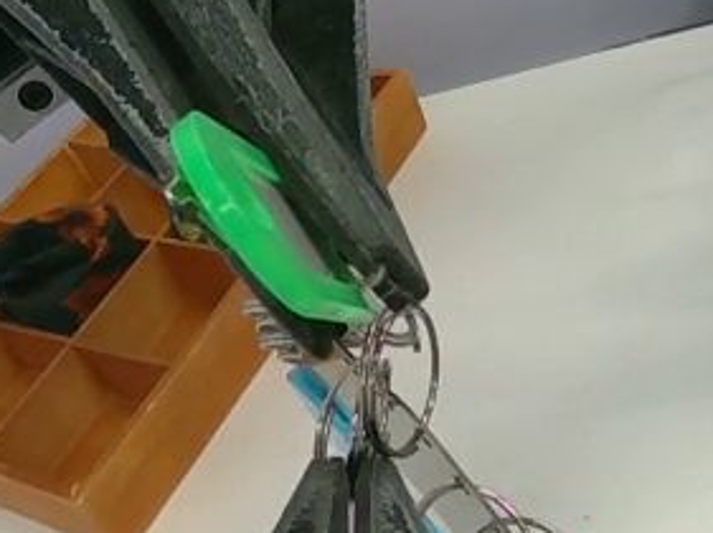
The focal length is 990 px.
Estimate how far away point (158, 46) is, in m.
0.12
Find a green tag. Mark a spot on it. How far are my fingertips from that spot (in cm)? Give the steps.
Where the fingertips would meet: pixel (352, 479), depth ≈ 14.9 cm
Green tag: pixel (227, 176), depth ≈ 10.8 cm
Forward = object depth - fingertip depth = 10.8 - 14.9 = -4.1 cm
Right of the fingertips ≈ -1.3 cm
Down from the fingertips ≈ -3.8 cm
Total distance = √(forward² + right² + down²) = √((-4.1)² + (-1.3)² + (-3.8)²) = 5.7 cm
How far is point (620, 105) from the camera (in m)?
0.61
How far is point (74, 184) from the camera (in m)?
0.73
